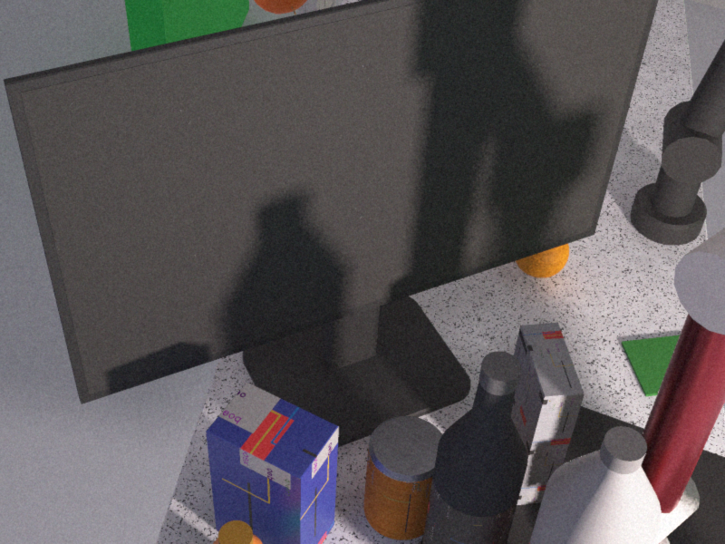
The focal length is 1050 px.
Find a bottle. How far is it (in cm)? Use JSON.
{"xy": [479, 464], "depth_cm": 84.8}
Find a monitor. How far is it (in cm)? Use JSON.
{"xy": [319, 189], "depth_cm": 95.4}
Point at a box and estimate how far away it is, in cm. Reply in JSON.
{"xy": [544, 403], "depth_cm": 94.8}
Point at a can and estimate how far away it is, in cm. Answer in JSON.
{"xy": [400, 476], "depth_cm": 95.6}
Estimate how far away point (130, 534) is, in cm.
197.4
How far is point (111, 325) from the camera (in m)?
0.950
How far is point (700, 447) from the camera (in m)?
0.855
